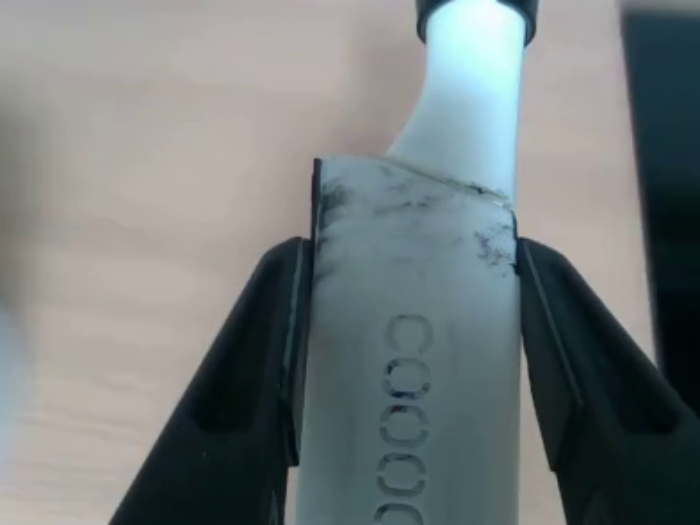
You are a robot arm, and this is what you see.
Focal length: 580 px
- What's the range from the camera to the spot at (487, 113)?
- 13.5 centimetres.
- What's the range from the camera to the spot at (421, 230)?
- 12.4 centimetres.
- What's the range from the camera to the spot at (406, 196)?
- 12.8 centimetres.
- What's the range from the camera to the spot at (366, 207)?
- 12.8 centimetres.
